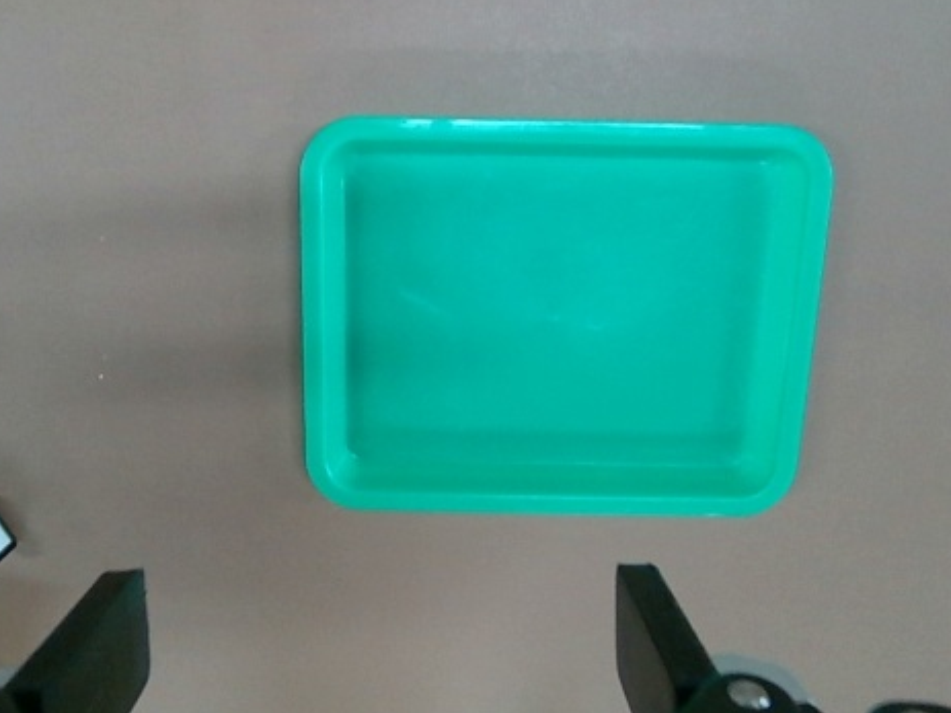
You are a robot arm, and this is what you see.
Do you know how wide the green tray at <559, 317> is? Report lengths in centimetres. 32.8
